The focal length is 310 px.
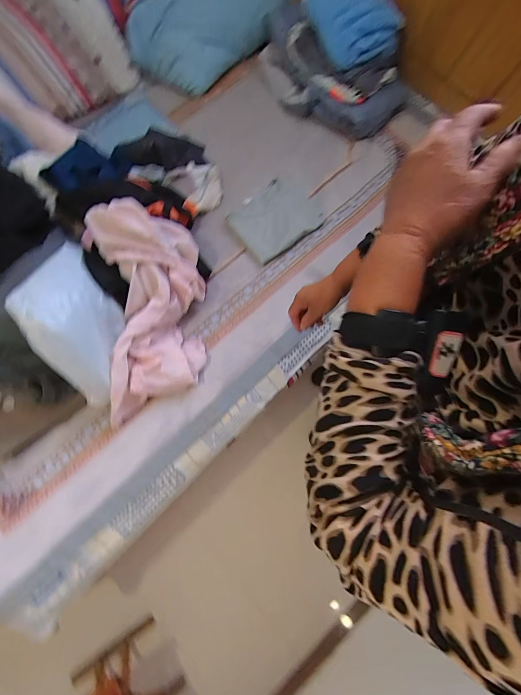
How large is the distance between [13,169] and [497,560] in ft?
4.288

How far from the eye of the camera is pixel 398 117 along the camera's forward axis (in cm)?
106.5

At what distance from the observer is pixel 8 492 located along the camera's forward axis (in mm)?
854

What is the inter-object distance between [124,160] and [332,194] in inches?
27.10

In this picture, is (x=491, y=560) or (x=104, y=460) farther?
(x=104, y=460)

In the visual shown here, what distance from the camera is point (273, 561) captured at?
1.416 meters

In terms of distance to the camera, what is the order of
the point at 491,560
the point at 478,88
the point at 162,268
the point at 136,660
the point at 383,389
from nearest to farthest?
the point at 491,560, the point at 383,389, the point at 162,268, the point at 478,88, the point at 136,660

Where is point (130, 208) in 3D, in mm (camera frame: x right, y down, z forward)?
(-320, -345, 779)

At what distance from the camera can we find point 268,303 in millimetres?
939

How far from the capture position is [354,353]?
0.231 m

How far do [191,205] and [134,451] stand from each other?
76.2 centimetres

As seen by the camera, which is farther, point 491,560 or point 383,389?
point 383,389

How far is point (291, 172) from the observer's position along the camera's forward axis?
3.407 ft

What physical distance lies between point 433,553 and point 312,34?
1.433 m

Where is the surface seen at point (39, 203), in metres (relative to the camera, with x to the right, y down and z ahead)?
(-0.652, -0.428, 0.940)

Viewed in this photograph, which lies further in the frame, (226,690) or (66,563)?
(226,690)

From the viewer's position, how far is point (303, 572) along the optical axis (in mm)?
1413

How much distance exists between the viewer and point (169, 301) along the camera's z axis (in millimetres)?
839

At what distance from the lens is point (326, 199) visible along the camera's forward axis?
1.030m

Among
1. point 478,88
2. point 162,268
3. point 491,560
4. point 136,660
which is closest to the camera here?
point 491,560

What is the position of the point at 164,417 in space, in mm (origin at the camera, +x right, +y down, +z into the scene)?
(-270, 196, 898)

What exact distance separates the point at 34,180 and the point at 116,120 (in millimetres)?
373

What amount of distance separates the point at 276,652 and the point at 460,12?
7.498 ft
